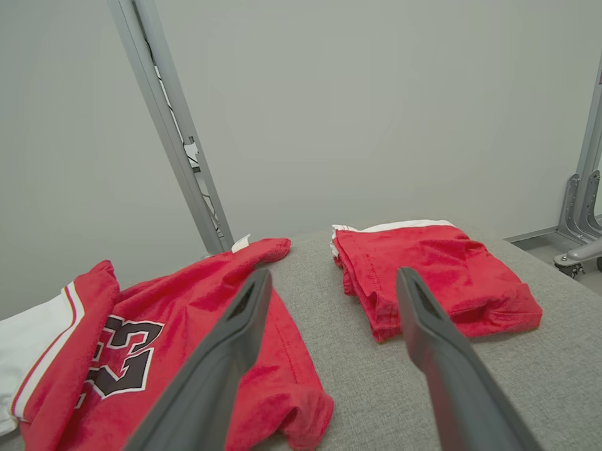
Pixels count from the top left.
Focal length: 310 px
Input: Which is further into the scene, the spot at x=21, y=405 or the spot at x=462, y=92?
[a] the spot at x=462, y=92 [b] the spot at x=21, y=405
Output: [a]
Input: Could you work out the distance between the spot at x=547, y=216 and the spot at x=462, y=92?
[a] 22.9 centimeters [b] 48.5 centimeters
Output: [b]
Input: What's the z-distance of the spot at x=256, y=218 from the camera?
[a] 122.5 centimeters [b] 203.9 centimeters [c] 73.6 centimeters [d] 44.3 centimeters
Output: [c]
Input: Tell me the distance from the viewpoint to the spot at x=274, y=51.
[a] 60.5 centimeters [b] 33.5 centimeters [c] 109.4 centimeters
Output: [a]
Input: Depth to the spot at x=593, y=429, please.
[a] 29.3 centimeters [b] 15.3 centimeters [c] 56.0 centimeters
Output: [b]
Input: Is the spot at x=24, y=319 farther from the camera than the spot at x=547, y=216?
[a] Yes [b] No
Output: [b]
